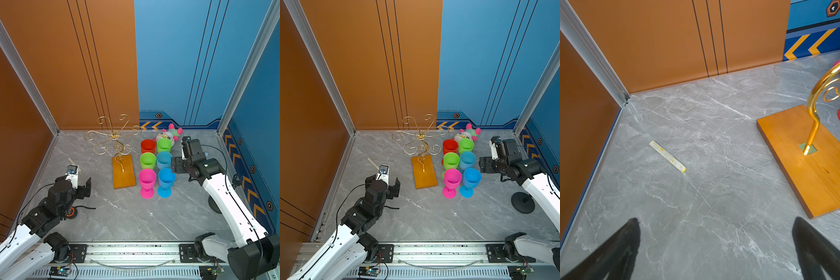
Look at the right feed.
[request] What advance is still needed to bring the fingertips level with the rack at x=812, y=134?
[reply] 187mm
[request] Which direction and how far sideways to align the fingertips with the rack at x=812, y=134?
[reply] 172mm to the right
